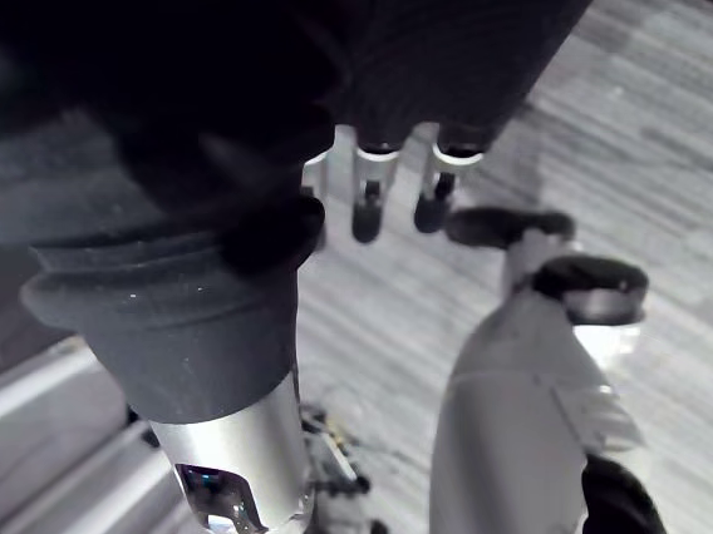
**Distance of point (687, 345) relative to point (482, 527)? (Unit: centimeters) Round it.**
62

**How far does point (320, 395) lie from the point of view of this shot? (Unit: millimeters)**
1007

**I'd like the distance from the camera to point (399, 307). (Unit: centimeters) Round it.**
76

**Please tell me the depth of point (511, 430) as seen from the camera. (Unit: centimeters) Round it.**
21

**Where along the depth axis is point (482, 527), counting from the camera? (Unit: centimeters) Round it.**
17

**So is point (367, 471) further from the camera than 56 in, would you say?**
No

